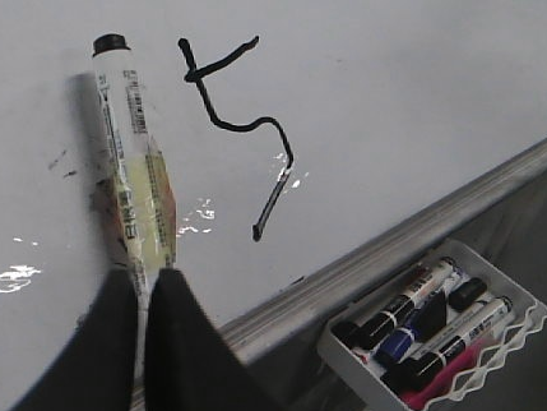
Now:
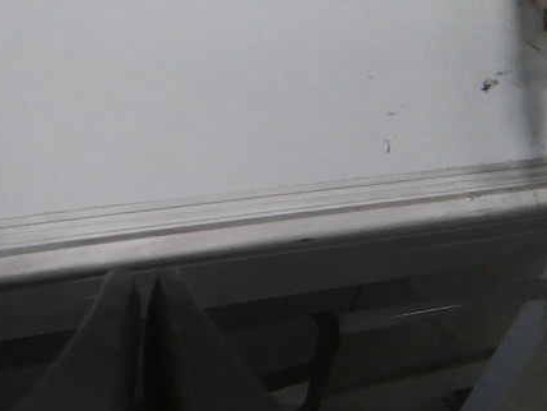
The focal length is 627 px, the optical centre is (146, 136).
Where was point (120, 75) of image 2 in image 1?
out of view
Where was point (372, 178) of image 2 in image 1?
out of view
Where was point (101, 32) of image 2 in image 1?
out of view
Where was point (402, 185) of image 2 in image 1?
out of view
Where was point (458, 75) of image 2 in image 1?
[50, 323]
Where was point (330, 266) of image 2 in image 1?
out of view
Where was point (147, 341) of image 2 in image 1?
on the gripper
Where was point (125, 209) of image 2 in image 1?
out of view
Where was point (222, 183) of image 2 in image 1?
out of view
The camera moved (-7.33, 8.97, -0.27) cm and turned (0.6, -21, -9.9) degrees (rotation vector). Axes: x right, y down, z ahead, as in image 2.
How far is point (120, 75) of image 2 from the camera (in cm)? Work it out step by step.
Match in image 1: out of view, so can't triangulate
Depth by eye ~ 19.7 cm
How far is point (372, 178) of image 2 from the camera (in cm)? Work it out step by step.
Match in image 1: out of view, so can't triangulate
Depth by eye ~ 21.0 cm
